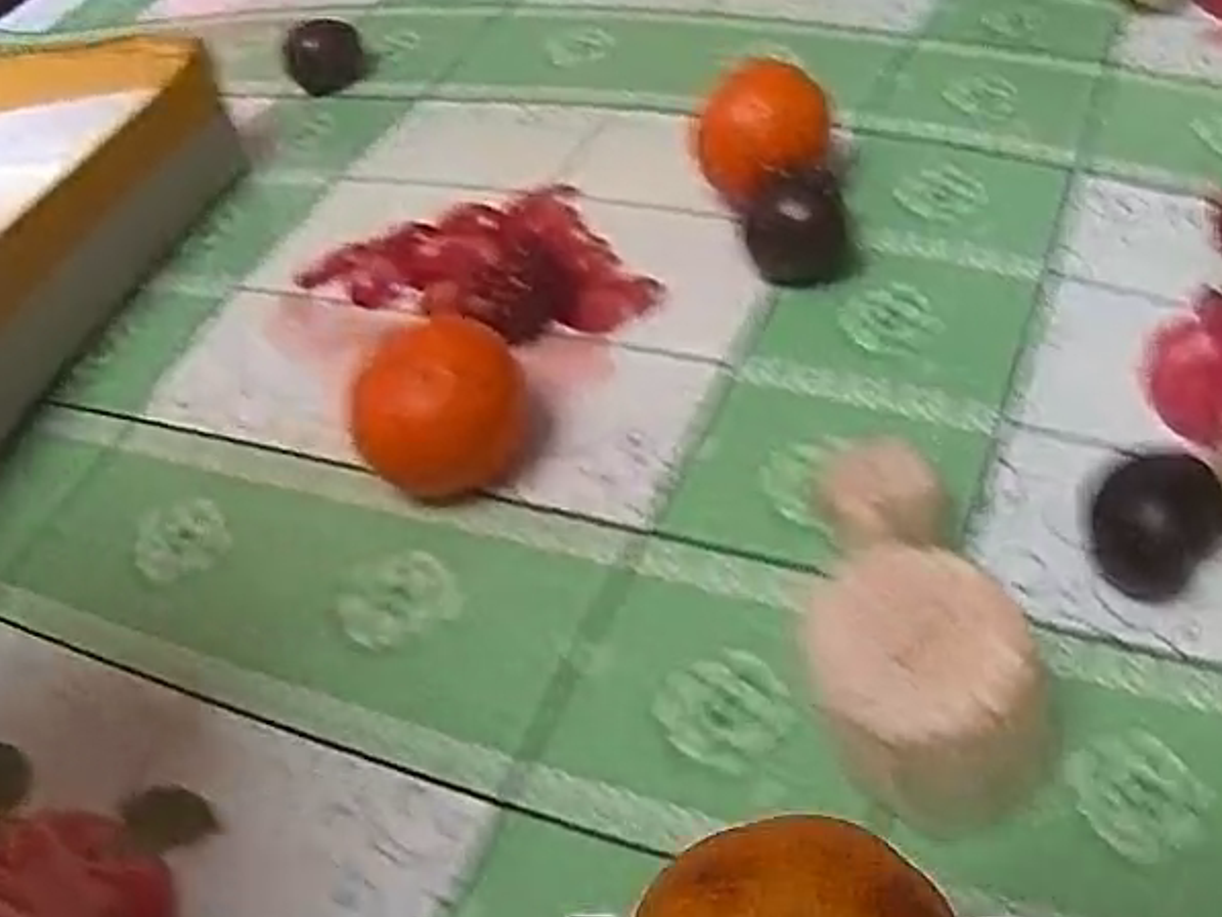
With the gripper camera view in mind, would the beige chunk at pixel (920,653) be wider than 2 centimeters? Answer yes or no. Yes
For the pale rough chunk at pixel (875,488) to reach the beige chunk at pixel (920,653), which vertical direction in the image does it need to move? Down
Which side of the image should the pale rough chunk at pixel (875,488) move toward to become horizontally centred? Left
